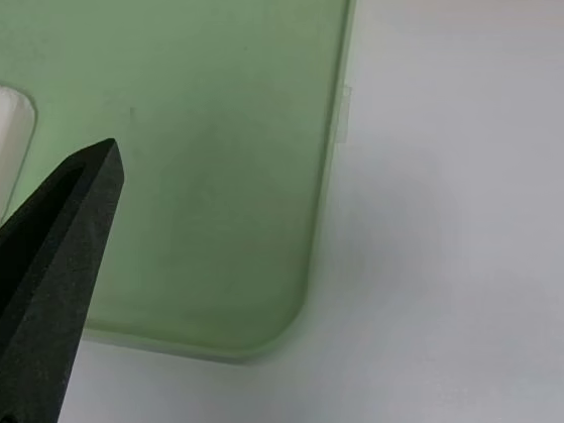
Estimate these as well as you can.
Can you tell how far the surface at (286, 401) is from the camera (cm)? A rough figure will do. roughly 30 centimeters
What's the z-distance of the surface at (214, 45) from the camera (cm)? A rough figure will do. roughly 35 centimeters
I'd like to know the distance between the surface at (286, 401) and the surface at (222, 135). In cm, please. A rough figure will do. roughly 13 centimeters
